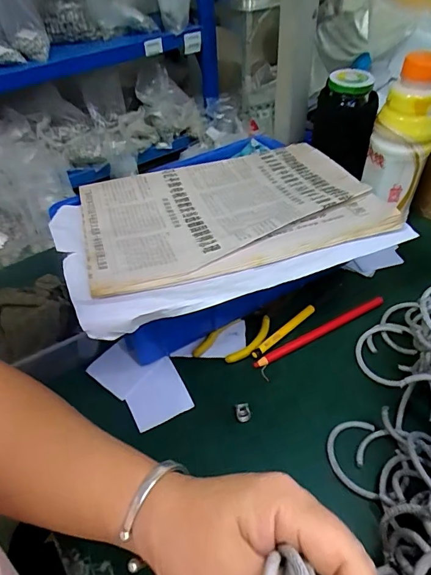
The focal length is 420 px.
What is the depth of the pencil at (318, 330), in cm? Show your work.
Opposite edges: (254, 366), (383, 298)
Actual size across the line of sight ~ 14.6 cm
Size in pixels = sqrt((383 - 254)**2 + (366 - 298)**2) = 146 px
Depth = focal length * actual size / size in pixels = 420 * 14.6 / 146 = 42.0 cm
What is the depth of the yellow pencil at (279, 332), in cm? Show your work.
Opposite edges: (252, 357), (314, 306)
Actual size across the line of sight ~ 8.0 cm
Size in pixels = sqrt((314 - 252)**2 + (357 - 306)**2) = 80 px
Depth = focal length * actual size / size in pixels = 420 * 8.0 / 80 = 42.0 cm
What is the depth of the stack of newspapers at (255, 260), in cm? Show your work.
Opposite edges: (75, 312), (398, 207)
Actual size across the line of sight ~ 32.1 cm
Size in pixels = sqrt((398 - 75)**2 + (312 - 207)**2) = 340 px
Depth = focal length * actual size / size in pixels = 420 * 32.1 / 340 = 39.7 cm
